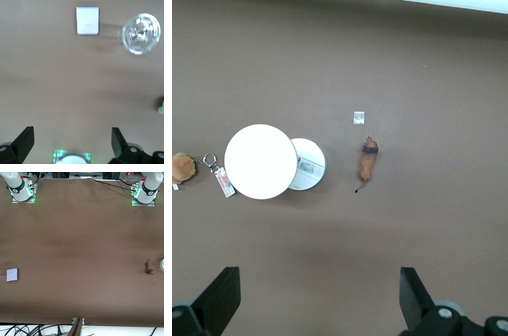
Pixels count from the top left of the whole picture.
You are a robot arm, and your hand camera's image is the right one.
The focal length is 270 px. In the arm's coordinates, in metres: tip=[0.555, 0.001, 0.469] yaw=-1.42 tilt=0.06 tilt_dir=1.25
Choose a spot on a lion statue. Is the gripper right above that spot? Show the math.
Lion statue: at (368, 163)
Going straight down, the gripper lands at: (344, 185)
Error right in the picture ≈ 0.055 m
Error up in the picture ≈ 0.051 m
Picture right, in the arm's axes = (cos(yaw), sin(yaw)) = (cos(-1.42), sin(-1.42)) = (0.150, -0.989)
Picture up, in the arm's axes = (-sin(yaw), cos(yaw)) = (0.989, 0.150)
Move = error right × picture right + error up × picture up = 0.055 × (0.150, -0.989) + 0.051 × (0.989, 0.150) = (0.059, -0.047) m
Goal = tip + move = (0.555, 0.001) + (0.059, -0.047) = (0.614, -0.046) m
Distance to move = √(0.059² + (-0.047)²) = 0.075 m
Lined up (within 0.02 m)? 0.075 ≥ 0.02, so no
